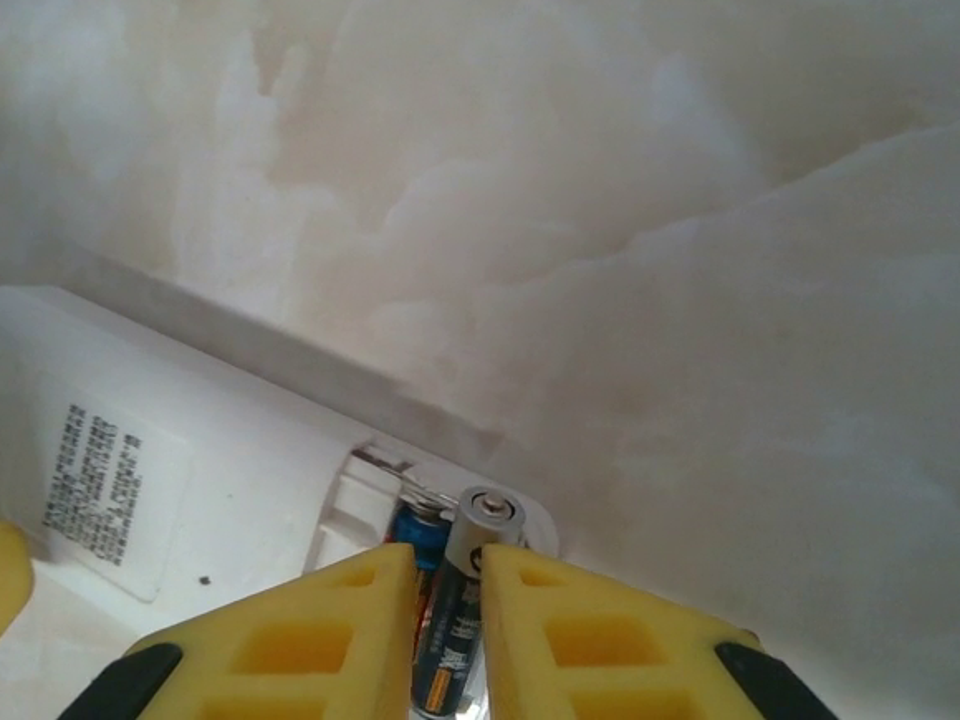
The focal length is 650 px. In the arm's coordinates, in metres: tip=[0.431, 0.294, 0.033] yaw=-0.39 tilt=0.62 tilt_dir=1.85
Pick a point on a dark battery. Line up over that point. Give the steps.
Dark battery: at (459, 623)
Spot straight below the gripper: (454, 571)
Gap right in the image: about 0.000 m
Gap up in the image: about -0.009 m
Image right, in the arm's axes = (cos(yaw), sin(yaw)) = (cos(-0.39), sin(-0.39)) = (0.925, -0.380)
Image up, in the arm's axes = (-sin(yaw), cos(yaw)) = (0.380, 0.925)
Move = gap right * image right + gap up * image up = 0.000 * (0.925, -0.380) + (-0.009) * (0.380, 0.925) = (-0.003, -0.008) m
Goal = tip + move = (0.431, 0.294) + (-0.003, -0.008) = (0.428, 0.286) m
Length of the move = sqrt((-0.003)^2 + (-0.008)^2) = 0.009 m
Lined up already (within 0.02 m)? 0.009 < 0.02, so yes
